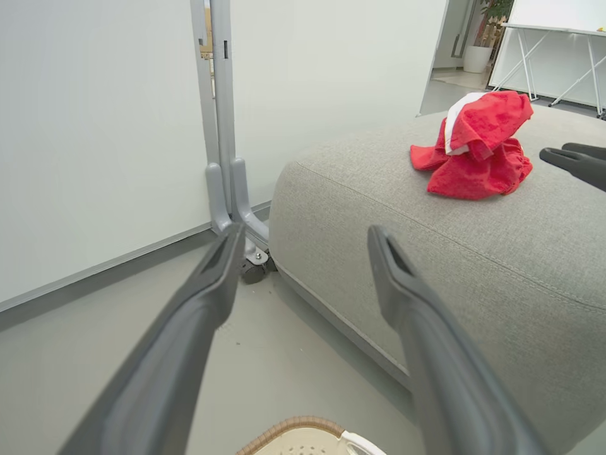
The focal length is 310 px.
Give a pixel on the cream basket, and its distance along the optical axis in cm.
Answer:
(296, 435), 36.3 cm

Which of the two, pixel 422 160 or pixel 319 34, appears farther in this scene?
pixel 319 34

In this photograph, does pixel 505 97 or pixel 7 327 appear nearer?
pixel 505 97

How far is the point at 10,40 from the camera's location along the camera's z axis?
0.400 metres

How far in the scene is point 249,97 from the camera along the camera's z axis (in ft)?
2.357

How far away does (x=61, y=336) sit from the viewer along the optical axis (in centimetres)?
58.0

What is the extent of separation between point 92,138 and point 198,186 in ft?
0.808

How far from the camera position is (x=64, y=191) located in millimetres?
535

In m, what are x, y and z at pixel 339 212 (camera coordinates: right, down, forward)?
(0.056, -0.023, 0.471)

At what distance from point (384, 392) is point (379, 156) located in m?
0.407

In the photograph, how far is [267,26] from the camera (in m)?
0.670

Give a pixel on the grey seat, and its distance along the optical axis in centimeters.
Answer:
[522,265], 33.8 centimeters

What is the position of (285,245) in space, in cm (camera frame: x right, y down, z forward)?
(-3.3, 3.3, 58.6)

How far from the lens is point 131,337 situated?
59.2cm

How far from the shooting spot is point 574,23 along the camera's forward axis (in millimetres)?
2595

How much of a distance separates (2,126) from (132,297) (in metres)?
0.398

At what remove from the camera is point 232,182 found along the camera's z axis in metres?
0.783

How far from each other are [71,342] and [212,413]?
31.6 centimetres

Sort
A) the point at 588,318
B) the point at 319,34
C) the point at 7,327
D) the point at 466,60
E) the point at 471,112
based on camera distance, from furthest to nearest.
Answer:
the point at 466,60
the point at 319,34
the point at 7,327
the point at 471,112
the point at 588,318

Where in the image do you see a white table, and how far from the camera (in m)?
(576,31), 2.552 m
